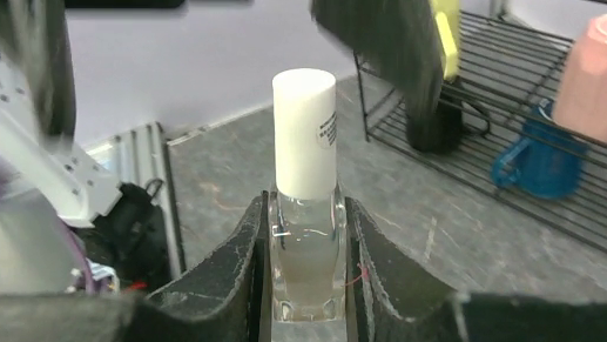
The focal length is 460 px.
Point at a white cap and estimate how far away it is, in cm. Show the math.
Pixel: (303, 92)
Edge pixels: (303, 68), (307, 199)
Size in pixels = √((307 - 303)² + (199 - 68)²) = 131 px
True size ≈ 3.3 cm
Distance from the camera = focal length × true size / size in pixels = 460 × 3.3 / 131 = 11.6 cm
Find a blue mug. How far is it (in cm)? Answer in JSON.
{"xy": [544, 162], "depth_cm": 55.0}
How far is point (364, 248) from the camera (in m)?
0.107
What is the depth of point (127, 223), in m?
0.533
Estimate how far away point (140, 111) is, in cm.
83.4
